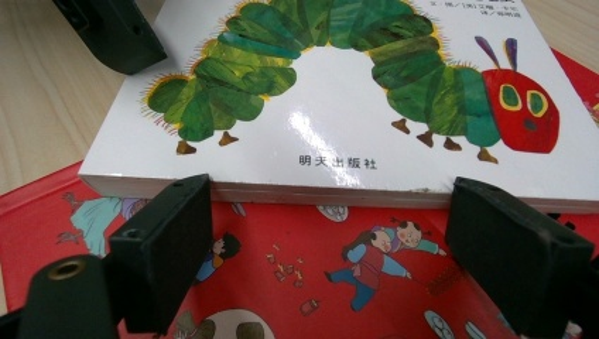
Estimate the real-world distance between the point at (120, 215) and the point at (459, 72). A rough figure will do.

Just about 0.13 metres.

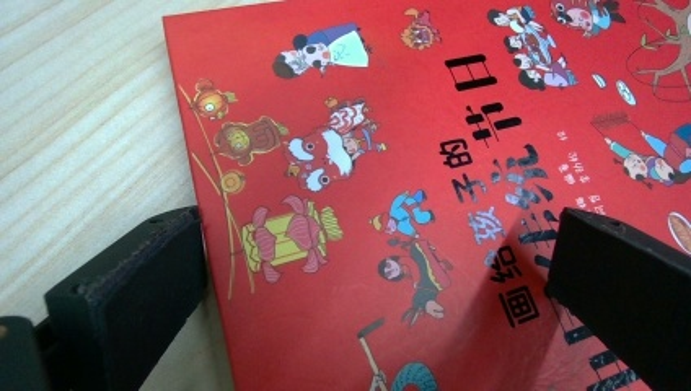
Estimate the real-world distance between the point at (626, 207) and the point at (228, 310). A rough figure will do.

Just about 0.11 metres.

